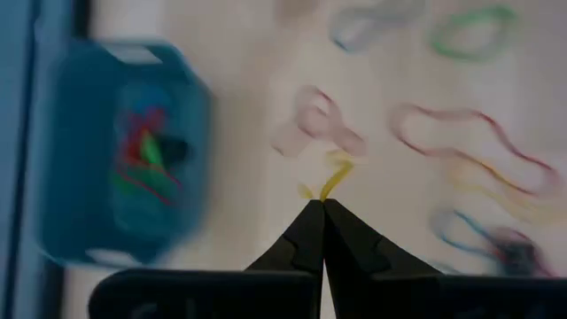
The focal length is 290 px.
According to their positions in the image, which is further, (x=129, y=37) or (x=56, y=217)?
(x=129, y=37)

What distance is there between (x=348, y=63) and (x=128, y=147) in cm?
26.5

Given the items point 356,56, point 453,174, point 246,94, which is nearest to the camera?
point 453,174

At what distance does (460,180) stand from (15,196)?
520 mm

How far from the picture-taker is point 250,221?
1.001 ft

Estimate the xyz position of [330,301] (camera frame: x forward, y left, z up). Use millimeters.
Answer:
(282, -43, -137)

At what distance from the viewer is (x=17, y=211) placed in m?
0.360

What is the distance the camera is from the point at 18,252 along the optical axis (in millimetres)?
350

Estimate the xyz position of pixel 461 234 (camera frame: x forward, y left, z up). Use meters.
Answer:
(0.264, -0.162, -0.066)

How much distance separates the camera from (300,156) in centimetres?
30.0

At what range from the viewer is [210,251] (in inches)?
12.25

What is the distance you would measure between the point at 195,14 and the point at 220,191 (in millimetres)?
212

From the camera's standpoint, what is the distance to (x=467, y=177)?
267 millimetres

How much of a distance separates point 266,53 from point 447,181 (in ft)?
0.748

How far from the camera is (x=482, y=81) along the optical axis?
27.0 cm

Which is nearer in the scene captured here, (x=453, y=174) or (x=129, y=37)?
(x=453, y=174)

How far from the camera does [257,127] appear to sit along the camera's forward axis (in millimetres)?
312
